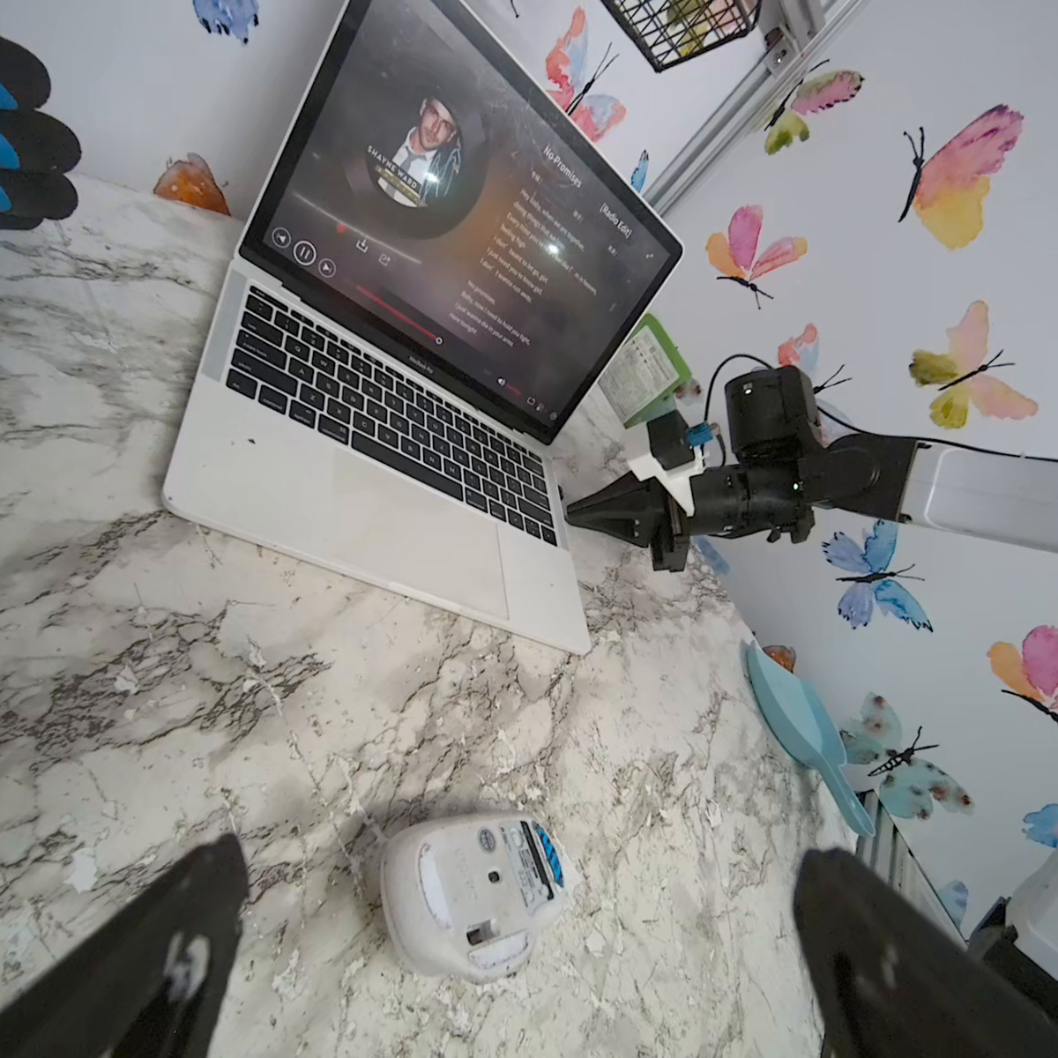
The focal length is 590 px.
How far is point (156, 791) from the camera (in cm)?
23.1
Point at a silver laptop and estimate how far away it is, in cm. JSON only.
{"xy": [449, 270], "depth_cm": 45.4}
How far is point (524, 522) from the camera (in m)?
0.50
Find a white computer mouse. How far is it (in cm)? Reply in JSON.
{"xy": [478, 875], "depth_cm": 27.3}
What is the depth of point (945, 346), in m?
0.63
